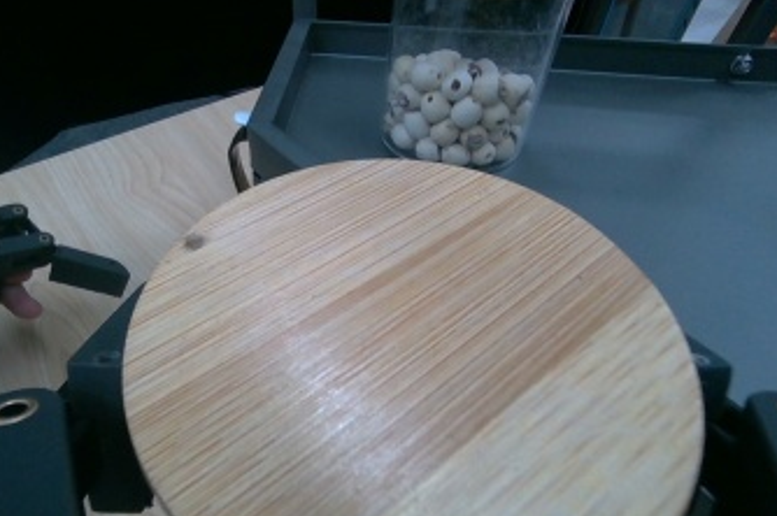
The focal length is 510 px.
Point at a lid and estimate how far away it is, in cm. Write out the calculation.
Pixel: (412, 361)
Opposite edges: (126, 353), (689, 353)
Span in the image = 689 - 126 = 563 px
Actual span ≈ 7.6 cm
Depth = focal length × actual span / span in the image = 510 × 7.6 / 563 = 6.9 cm
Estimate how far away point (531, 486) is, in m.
0.056
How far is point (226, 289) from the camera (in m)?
0.076
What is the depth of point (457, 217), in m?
0.086
